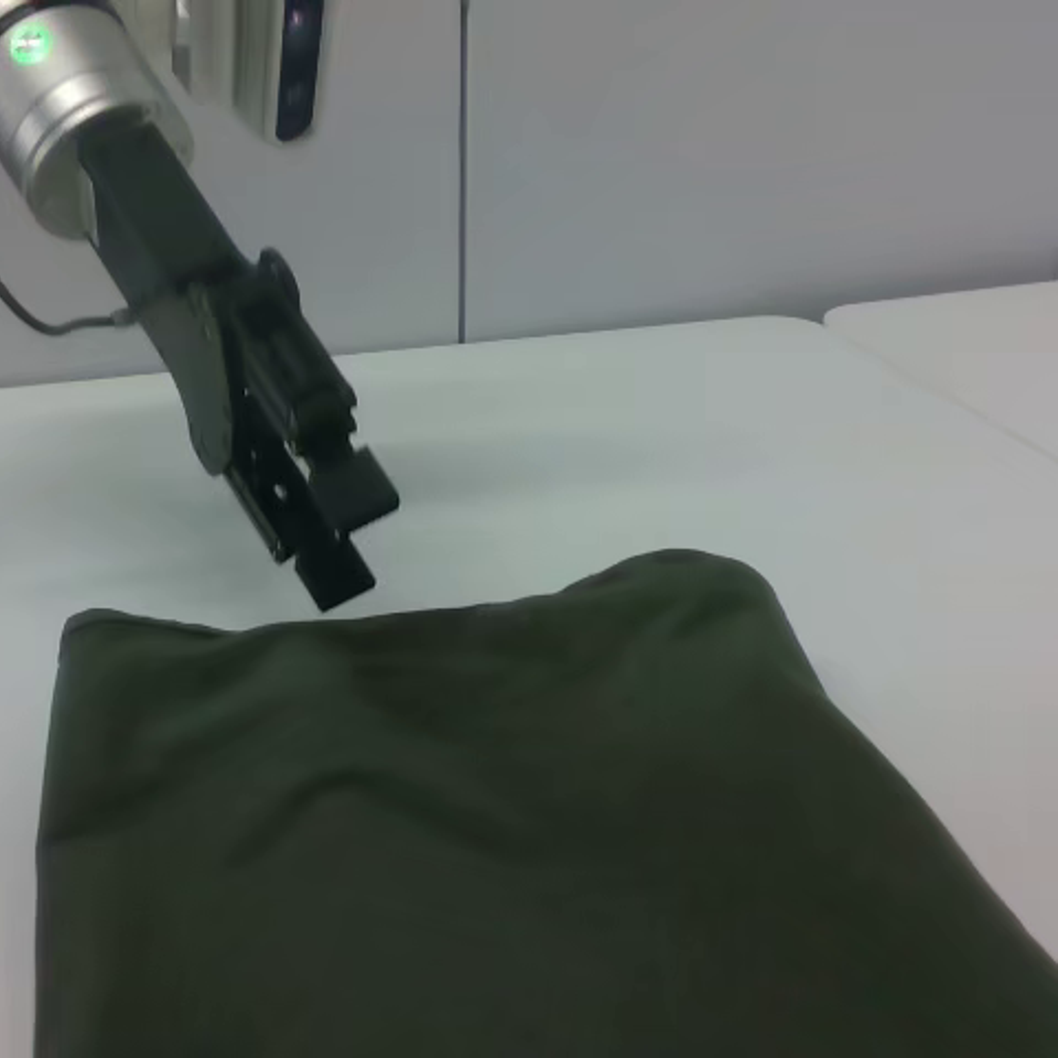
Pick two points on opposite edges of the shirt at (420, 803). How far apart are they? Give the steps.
True size ~ 25.6 cm
Edges: (42, 803), (924, 803)
Size in the image = 924 - 42 = 882 px
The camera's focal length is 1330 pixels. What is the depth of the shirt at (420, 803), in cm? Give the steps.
Depth = focal length * true size / size in the image = 1330 * 25.6 / 882 = 38.6 cm
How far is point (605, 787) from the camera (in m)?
0.40
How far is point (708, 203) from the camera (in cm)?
78.1
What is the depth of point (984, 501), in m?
0.57
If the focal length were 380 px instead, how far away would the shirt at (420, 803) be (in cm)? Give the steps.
Depth = focal length * true size / size in the image = 380 * 25.6 / 882 = 11.0 cm
